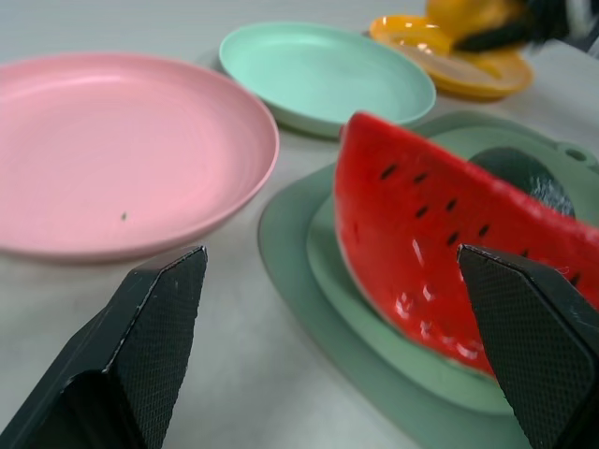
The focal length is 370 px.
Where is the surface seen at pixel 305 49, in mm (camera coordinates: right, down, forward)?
(6, -182, 377)

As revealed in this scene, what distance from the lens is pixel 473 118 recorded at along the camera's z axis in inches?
13.84

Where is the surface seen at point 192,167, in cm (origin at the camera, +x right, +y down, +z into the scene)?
(-6.9, -3.7, 23.5)

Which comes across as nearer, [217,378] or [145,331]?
[145,331]

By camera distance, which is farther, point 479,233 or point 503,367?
point 479,233

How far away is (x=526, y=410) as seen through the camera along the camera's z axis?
72mm

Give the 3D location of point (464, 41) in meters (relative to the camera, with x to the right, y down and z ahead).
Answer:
(0.139, -0.156, 0.308)

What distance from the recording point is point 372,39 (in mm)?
386

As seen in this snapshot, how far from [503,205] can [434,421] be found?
3.69 inches

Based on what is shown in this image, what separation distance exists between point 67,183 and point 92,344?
0.18 m

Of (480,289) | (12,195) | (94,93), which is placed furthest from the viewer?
(94,93)

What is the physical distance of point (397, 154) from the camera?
6.14 inches

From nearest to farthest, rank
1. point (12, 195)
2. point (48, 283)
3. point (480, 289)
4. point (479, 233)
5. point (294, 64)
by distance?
point (480, 289)
point (479, 233)
point (48, 283)
point (12, 195)
point (294, 64)

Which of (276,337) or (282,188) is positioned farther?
(282,188)

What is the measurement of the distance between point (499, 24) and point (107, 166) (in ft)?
1.02

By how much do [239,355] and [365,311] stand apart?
0.07m

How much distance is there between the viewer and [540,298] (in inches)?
2.69

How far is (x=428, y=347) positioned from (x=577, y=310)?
4.51 inches

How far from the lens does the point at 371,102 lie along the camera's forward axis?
33.4 centimetres

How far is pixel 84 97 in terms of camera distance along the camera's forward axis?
0.851 ft

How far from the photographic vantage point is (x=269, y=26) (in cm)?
36.0

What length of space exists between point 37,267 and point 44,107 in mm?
130

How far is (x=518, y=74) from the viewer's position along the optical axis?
0.42 metres
